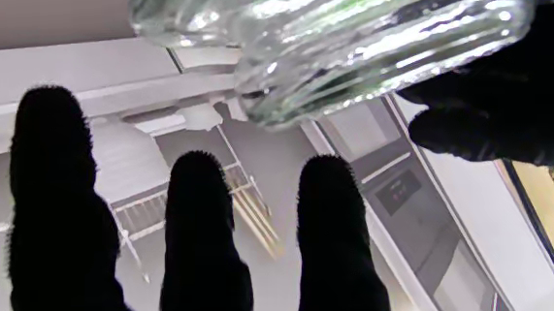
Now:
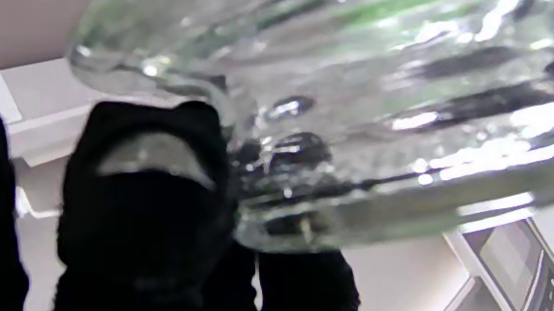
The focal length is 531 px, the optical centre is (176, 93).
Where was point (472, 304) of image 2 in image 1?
out of view
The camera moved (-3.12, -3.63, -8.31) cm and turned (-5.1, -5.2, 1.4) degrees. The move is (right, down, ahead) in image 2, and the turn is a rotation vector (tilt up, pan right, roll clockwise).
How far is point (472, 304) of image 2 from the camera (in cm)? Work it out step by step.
In image 1: out of view, so can't triangulate
Depth by eye ≈ 74.8 cm
